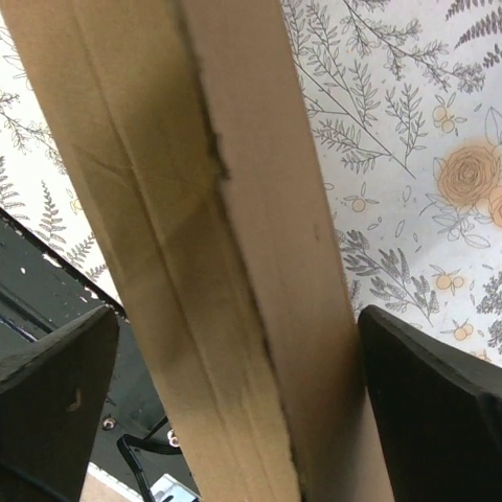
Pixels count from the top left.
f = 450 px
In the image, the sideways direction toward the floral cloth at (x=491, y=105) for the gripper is right.
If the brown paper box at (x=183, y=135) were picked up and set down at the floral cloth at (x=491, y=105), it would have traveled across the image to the right.
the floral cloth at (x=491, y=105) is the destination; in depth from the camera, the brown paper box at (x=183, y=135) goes farther
